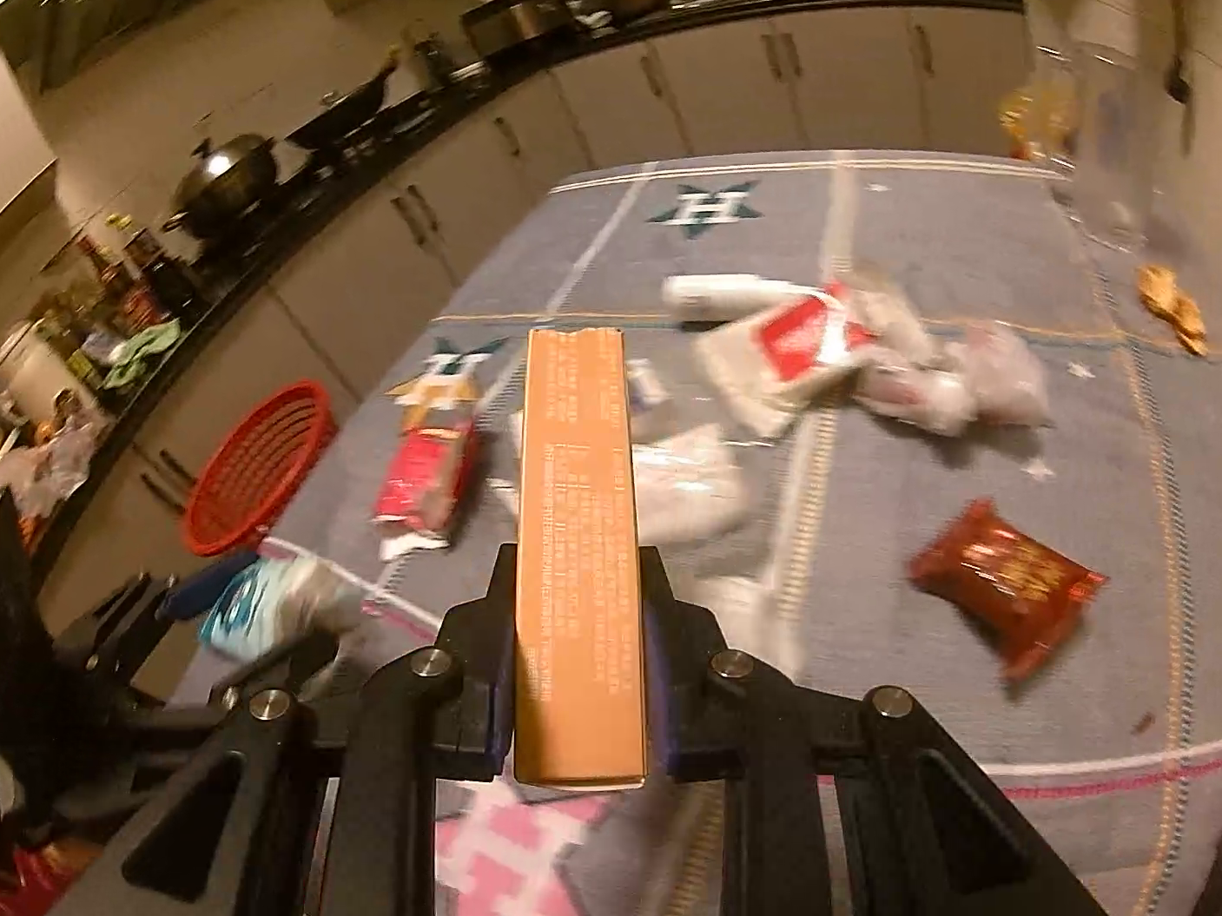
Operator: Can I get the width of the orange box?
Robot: 23mm
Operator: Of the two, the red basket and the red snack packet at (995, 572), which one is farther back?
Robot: the red basket
